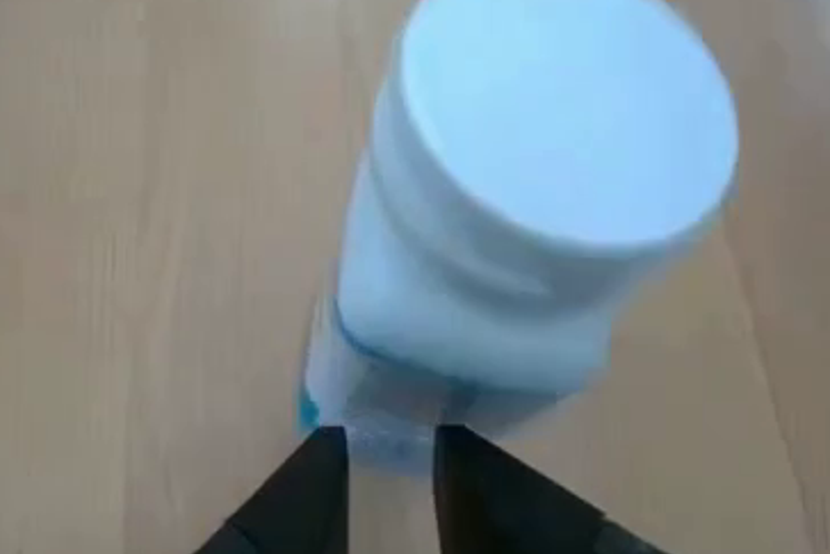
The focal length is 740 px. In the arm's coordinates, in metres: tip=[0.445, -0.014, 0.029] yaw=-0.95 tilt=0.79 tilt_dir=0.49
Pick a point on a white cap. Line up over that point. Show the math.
White cap: pixel (534, 217)
Going straight down, the gripper lands at: (404, 455)
Error right in the image ≈ 0.003 m
Error up in the image ≈ 0.010 m
Image right, in the arm's axes = (cos(yaw), sin(yaw)) = (cos(-0.95), sin(-0.95)) = (0.582, -0.813)
Image up, in the arm's axes = (-sin(yaw), cos(yaw)) = (0.813, 0.582)
Move = error right × image right + error up × image up = 0.003 × (0.582, -0.813) + 0.010 × (0.813, 0.582) = (0.010, 0.003) m
Target = tip + move = (0.445, -0.014) + (0.010, 0.003) = (0.455, -0.011) m
Distance to move = √(0.010² + 0.003²) = 0.010 m
Lined up before the move (within 0.02 m)? 0.010 < 0.02, so yes
